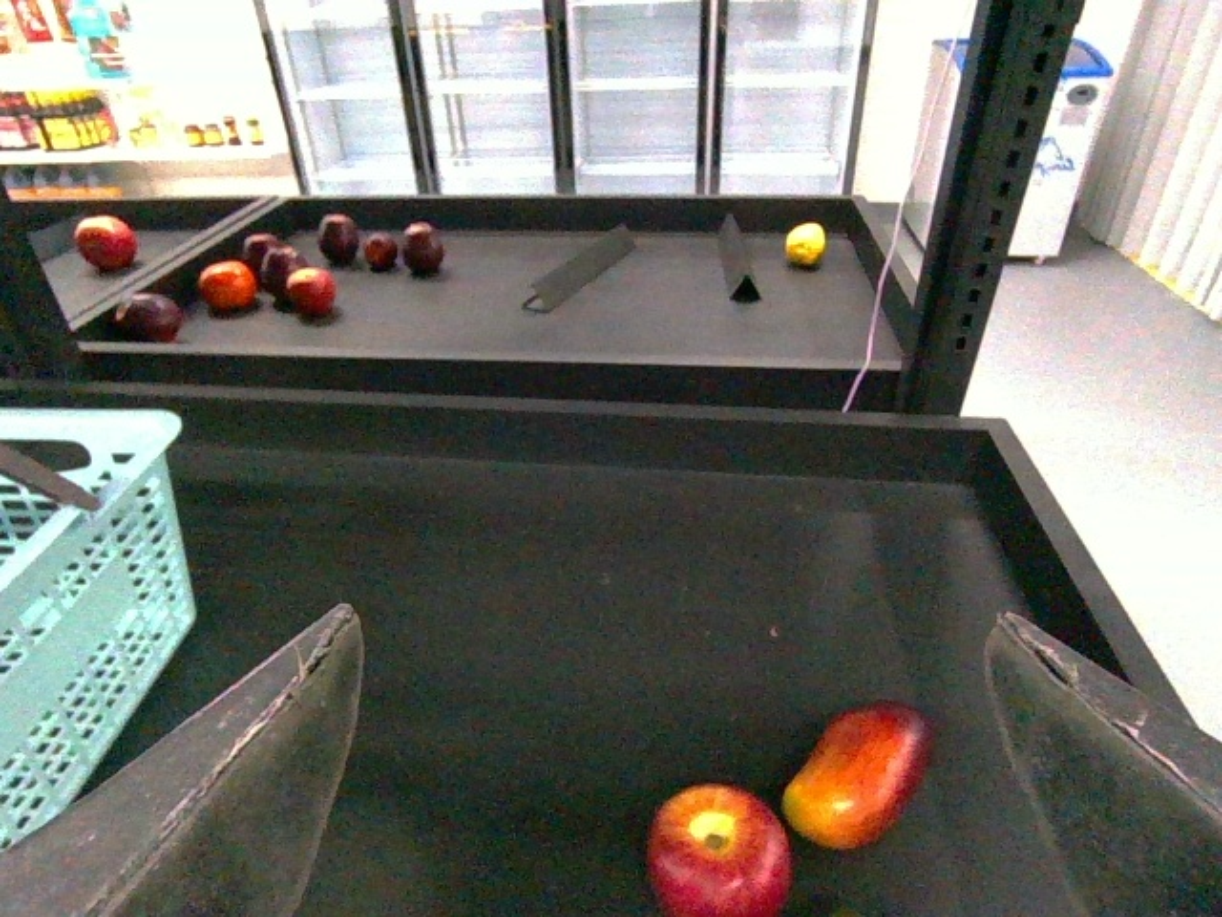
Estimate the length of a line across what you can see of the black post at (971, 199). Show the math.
True size ≈ 6.9 cm
Edge pixels: (941, 190), (1017, 213)
Size in pixels = √((1017 - 941)² + (213 - 190)²) = 79 px
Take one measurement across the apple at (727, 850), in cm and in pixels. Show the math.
True size ≈ 7.8 cm
Edge pixels: (648, 850), (789, 850)
Size in pixels = 789 - 648 = 141 px
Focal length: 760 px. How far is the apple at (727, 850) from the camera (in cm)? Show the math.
Distance from the camera = focal length × true size / size in pixels = 760 × 7.8 / 141 = 42.0 cm
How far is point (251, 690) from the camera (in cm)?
7.7
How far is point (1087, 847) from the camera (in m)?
0.082
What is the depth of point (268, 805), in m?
0.076
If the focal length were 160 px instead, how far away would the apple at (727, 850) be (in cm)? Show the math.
Distance from the camera = focal length × true size / size in pixels = 160 × 7.8 / 141 = 8.9 cm
